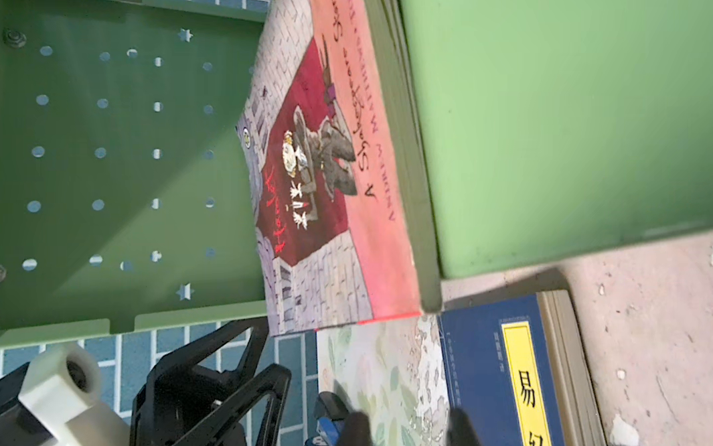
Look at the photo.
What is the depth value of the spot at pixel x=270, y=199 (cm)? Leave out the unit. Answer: 26.5
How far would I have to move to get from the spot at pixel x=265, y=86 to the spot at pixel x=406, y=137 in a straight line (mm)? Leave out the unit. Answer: 140
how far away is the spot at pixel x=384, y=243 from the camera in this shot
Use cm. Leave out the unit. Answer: 12.9
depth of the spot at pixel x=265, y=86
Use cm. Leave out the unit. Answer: 23.7
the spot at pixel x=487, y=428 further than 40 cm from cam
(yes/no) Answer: No.
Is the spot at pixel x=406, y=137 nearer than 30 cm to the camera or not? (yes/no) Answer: Yes.
